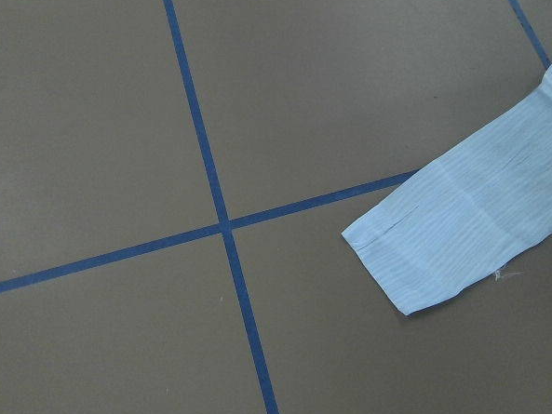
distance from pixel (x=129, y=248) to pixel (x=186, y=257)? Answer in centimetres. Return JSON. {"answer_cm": 5.6}
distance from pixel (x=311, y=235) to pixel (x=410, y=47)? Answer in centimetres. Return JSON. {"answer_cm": 25.0}
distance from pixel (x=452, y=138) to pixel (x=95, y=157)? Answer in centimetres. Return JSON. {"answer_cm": 37.5}
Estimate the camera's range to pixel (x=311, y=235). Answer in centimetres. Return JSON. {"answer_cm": 42.7}
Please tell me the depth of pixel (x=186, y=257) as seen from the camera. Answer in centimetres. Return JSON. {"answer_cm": 42.0}
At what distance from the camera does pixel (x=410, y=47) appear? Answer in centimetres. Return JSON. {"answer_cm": 49.0}
